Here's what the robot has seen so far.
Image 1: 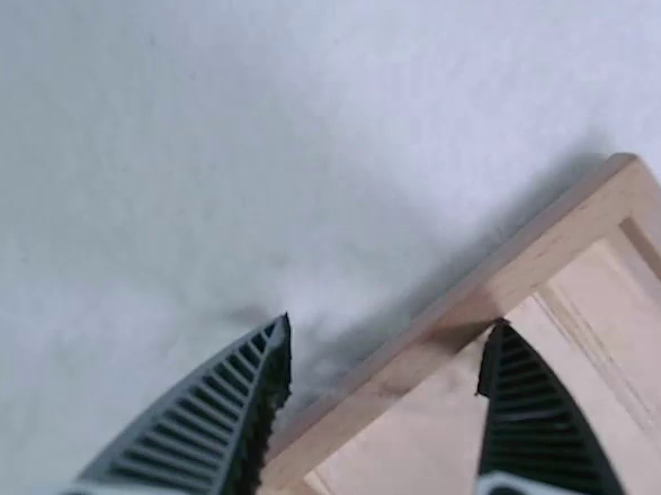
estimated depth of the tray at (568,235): 13 cm
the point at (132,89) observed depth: 12 cm
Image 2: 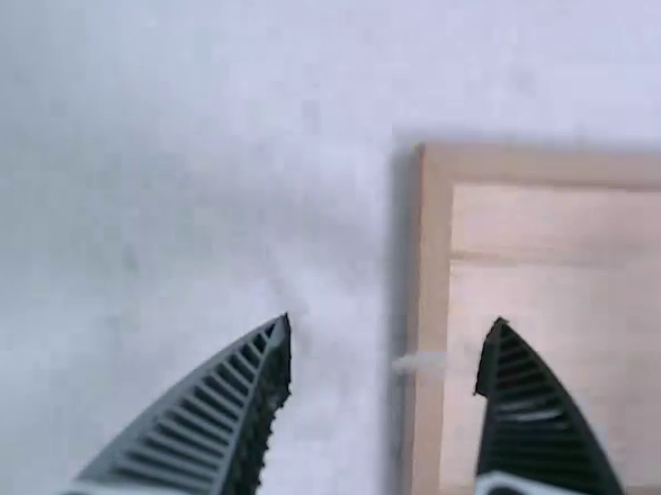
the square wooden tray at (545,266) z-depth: 17 cm
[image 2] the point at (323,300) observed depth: 17 cm
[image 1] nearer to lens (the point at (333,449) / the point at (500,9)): the point at (500,9)
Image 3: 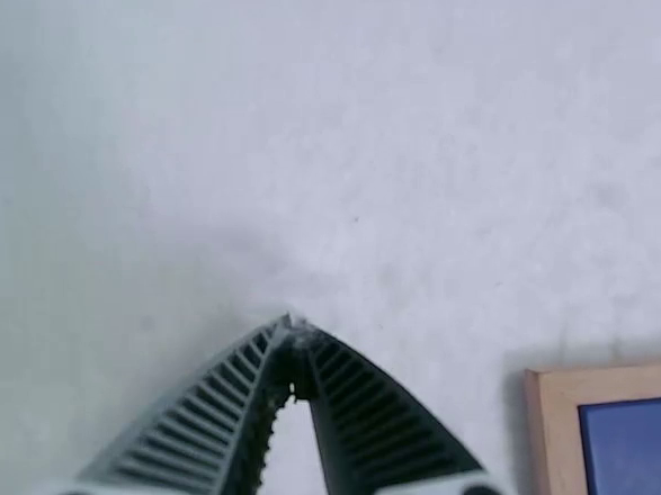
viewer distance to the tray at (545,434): 14 cm
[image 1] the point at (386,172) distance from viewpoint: 13 cm
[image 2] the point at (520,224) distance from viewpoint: 17 cm
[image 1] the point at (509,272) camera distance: 13 cm
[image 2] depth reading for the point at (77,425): 16 cm
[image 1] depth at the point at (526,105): 13 cm
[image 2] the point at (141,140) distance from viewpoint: 15 cm
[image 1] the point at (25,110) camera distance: 12 cm
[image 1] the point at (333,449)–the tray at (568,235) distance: 8 cm
